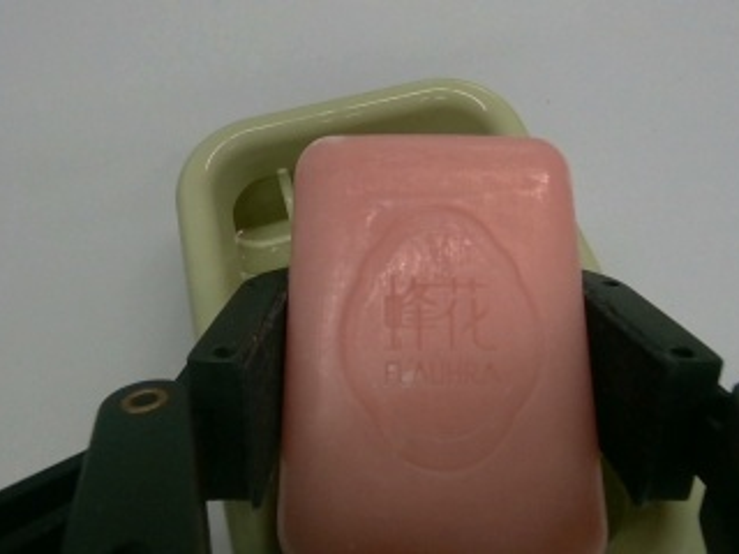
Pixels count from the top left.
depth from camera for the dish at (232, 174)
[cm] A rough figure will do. 12 cm
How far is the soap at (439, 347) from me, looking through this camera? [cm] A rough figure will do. 7 cm
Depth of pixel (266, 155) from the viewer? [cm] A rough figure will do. 12 cm
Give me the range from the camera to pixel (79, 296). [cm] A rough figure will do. 14 cm
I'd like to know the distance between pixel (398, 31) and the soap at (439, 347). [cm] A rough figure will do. 14 cm
